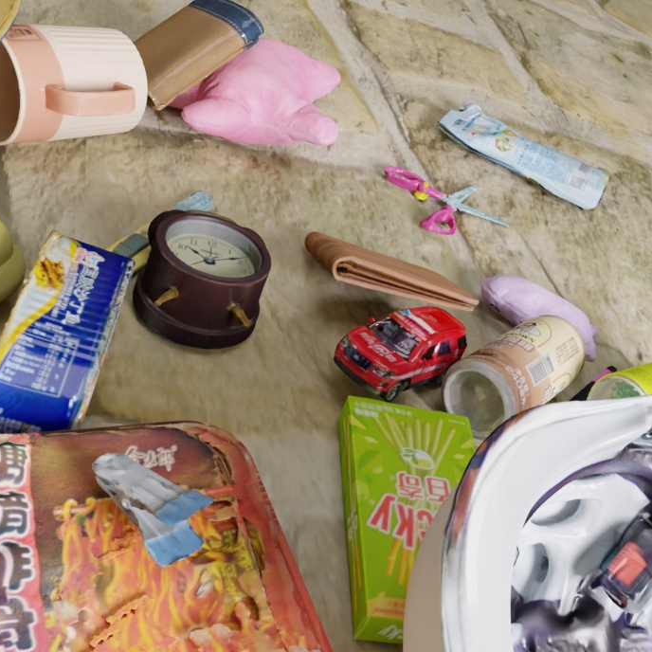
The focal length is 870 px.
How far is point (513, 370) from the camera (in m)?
0.590
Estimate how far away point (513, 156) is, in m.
0.923
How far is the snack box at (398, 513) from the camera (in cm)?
50.6
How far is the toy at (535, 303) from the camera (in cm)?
71.5
